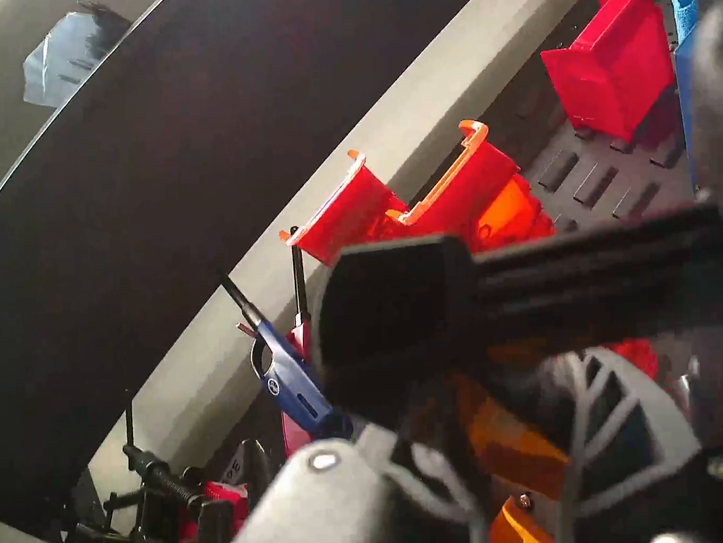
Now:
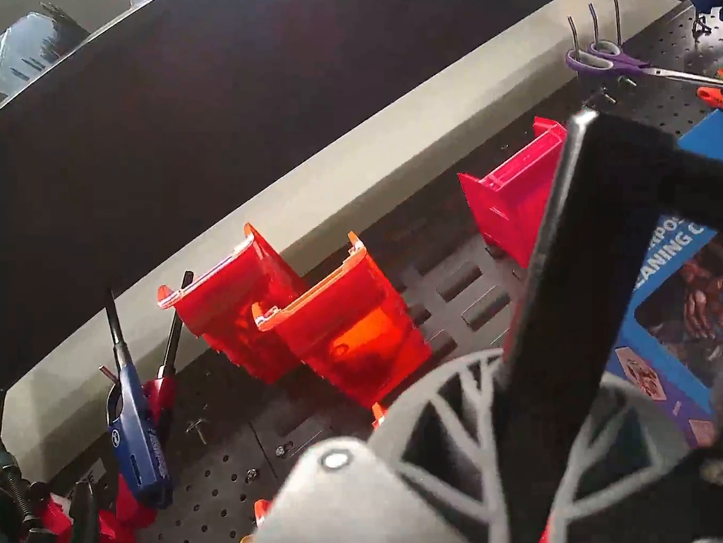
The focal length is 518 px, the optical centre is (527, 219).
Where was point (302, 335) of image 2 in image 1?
[446, 221]
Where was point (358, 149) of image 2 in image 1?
[403, 104]
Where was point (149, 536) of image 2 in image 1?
hidden
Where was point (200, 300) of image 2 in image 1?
[325, 230]
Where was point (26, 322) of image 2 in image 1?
[127, 337]
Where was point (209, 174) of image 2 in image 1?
[278, 144]
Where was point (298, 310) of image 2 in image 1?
[438, 198]
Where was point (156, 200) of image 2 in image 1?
[234, 180]
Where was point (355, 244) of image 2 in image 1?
[472, 127]
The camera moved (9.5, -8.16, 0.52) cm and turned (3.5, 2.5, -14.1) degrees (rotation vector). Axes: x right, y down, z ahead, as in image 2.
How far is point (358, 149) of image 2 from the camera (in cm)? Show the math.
In image 1: (403, 104)
Lens distortion: small
Without the rotation = (403, 104) rotated by (-3.5, -2.5, 14.1) degrees = (409, 106)
Disparity in x = 409 - 358 = 51 px
Pixels from centre = 409 - 527 = -118 px
Depth = (focal length × move right - pixels from centre × move ahead) / disparity = (518 × 9.5 - (-118) × 0.52) / 51 = (4921 - (-61.36)) / 51 = 4982.36 / 51 = 97.7 cm
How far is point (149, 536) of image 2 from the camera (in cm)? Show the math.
In image 1: hidden, so can't triangulate
Depth ≈ 45.0 cm
